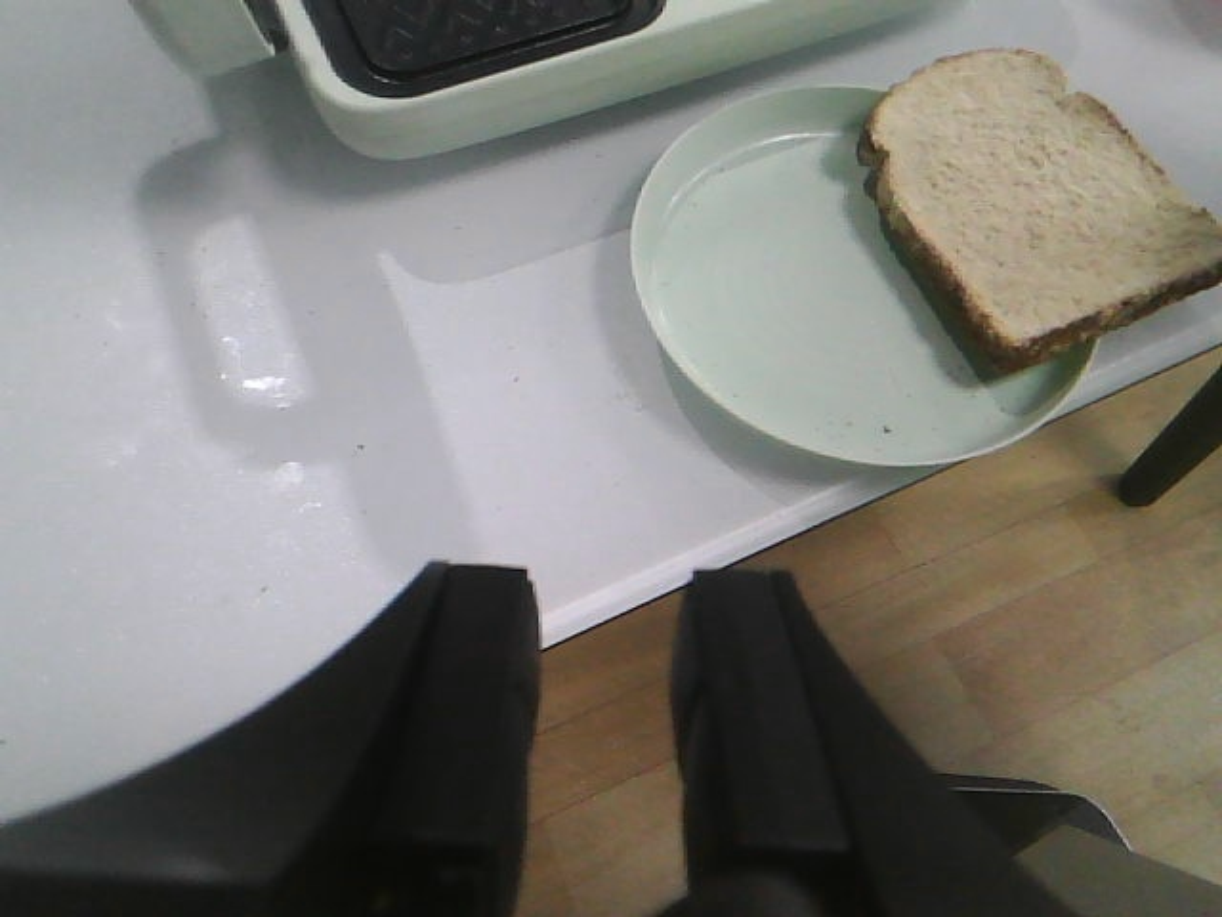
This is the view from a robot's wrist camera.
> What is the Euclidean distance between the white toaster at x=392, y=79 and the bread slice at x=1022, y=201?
Close to 24.8 cm.
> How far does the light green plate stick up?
I'd say 1.7 cm.
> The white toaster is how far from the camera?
That's 35.2 cm.
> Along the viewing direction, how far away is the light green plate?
It's about 38.3 cm away.
